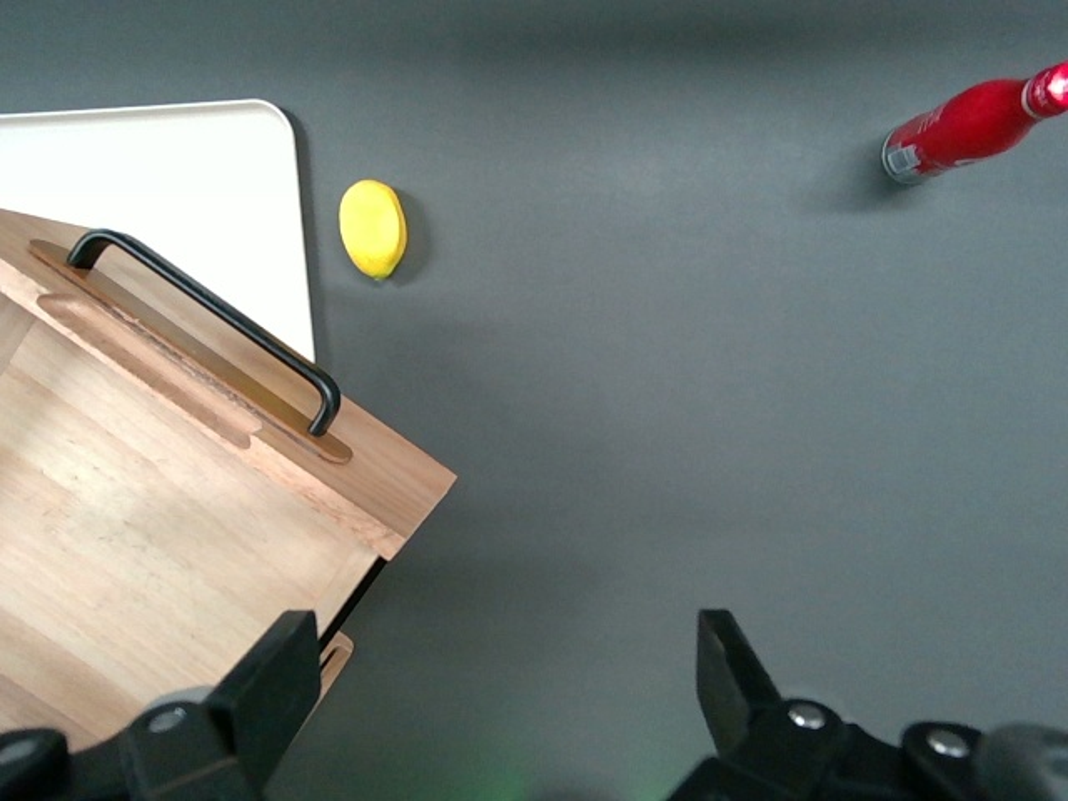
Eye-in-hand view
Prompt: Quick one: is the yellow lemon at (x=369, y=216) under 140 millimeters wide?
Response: yes

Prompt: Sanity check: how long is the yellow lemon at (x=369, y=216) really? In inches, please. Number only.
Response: 3.4

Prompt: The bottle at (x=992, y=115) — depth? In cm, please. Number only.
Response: 42.5

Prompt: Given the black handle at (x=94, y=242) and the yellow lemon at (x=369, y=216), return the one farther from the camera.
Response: yellow lemon

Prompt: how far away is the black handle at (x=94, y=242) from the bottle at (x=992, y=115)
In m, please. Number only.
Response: 0.550

